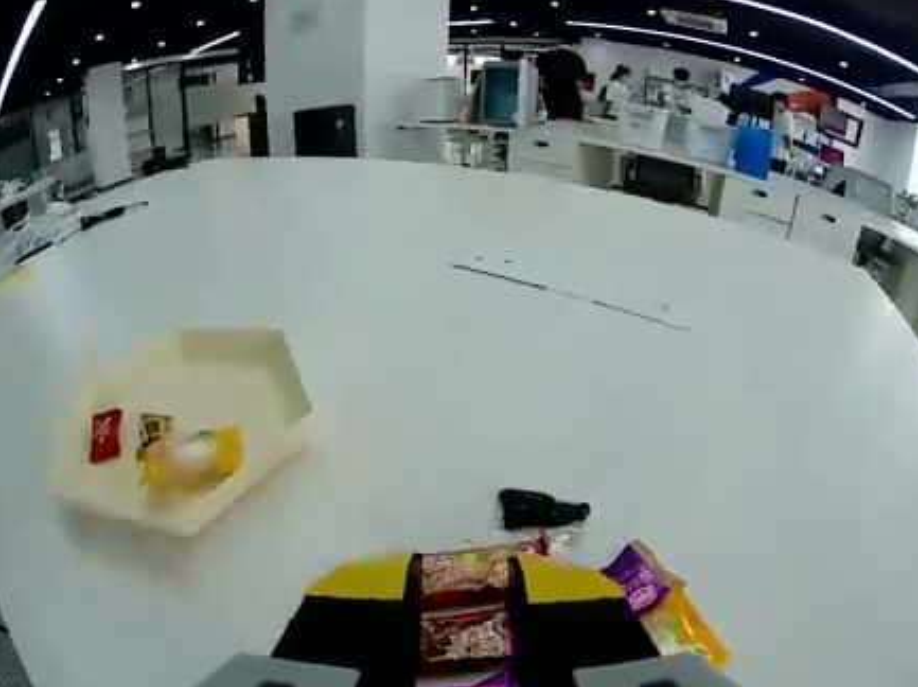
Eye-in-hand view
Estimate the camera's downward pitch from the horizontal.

about 32°

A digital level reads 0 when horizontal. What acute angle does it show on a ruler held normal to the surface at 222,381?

about 86°

